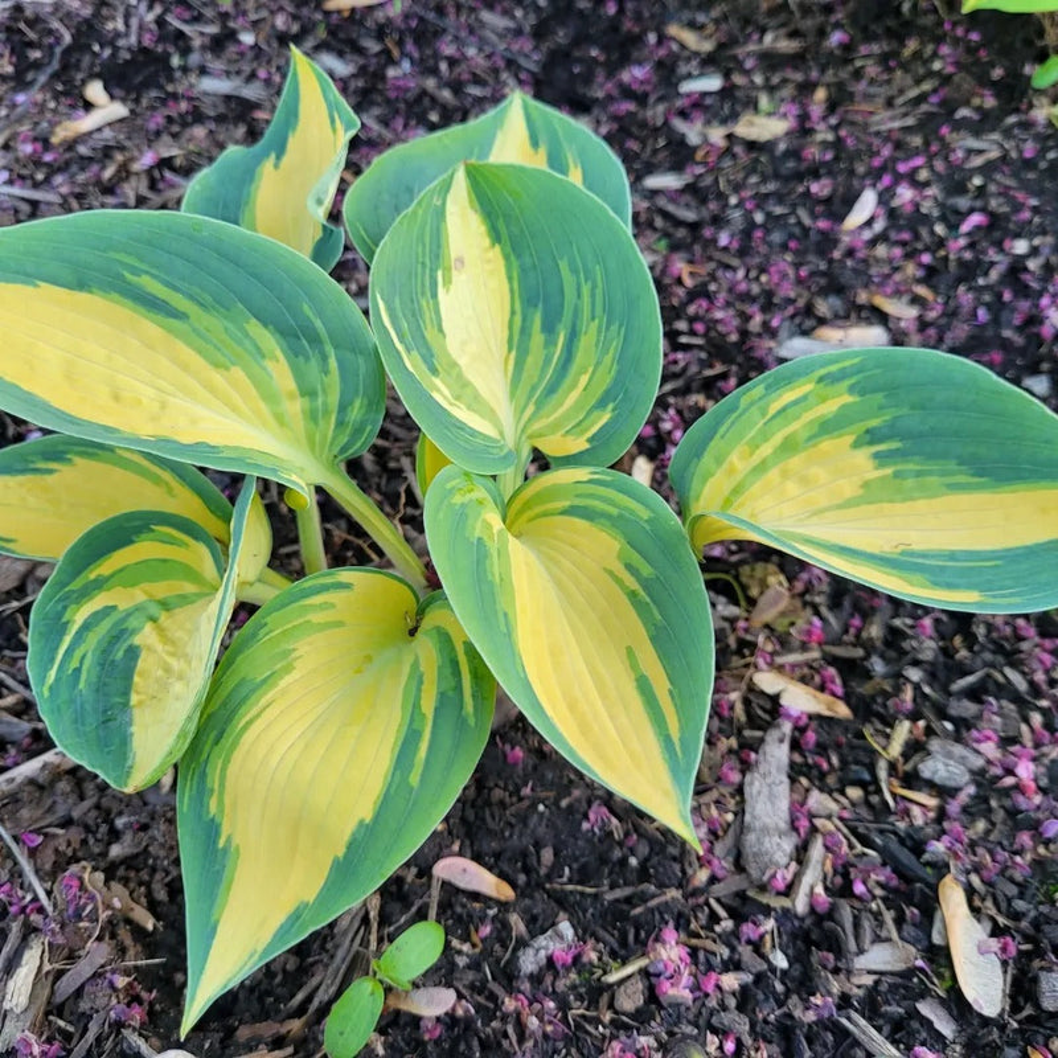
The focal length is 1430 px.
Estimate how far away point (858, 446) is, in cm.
37.9
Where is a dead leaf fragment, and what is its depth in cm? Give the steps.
Position in the image: (968, 954)
Edges: (944, 877), (992, 1016)
Apparent span = sqrt((992 - 944)**2 + (1016 - 877)**2) = 147 px
Real span ~ 4.1 cm
Depth = focal length * real span / apparent span = 1430 * 4.1 / 147 = 39.9 cm
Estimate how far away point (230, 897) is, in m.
0.358
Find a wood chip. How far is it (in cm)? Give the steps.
Position in the image: (769, 807)
Edges: (759, 884), (778, 721)
Apparent span = sqrt((778 - 759)**2 + (884 - 721)**2) = 164 px
Real span ~ 4.9 cm
Depth = focal length * real span / apparent span = 1430 * 4.9 / 164 = 42.7 cm
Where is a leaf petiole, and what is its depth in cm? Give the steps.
Position in the image: (376, 527)
Edges: (327, 471), (426, 589)
Apparent span = sqrt((426 - 327)**2 + (589 - 471)**2) = 154 px
Real span ~ 4.7 cm
Depth = focal length * real span / apparent span = 1430 * 4.7 / 154 = 43.6 cm
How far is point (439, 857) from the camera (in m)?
0.426
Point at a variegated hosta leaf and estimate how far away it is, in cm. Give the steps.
Position in the image: (322, 763)
Edges: (187, 1025), (413, 593)
Apparent span = sqrt((413 - 187)**2 + (1025 - 593)**2) = 488 px
Real span ~ 12.7 cm
Depth = focal length * real span / apparent span = 1430 * 12.7 / 488 = 37.2 cm
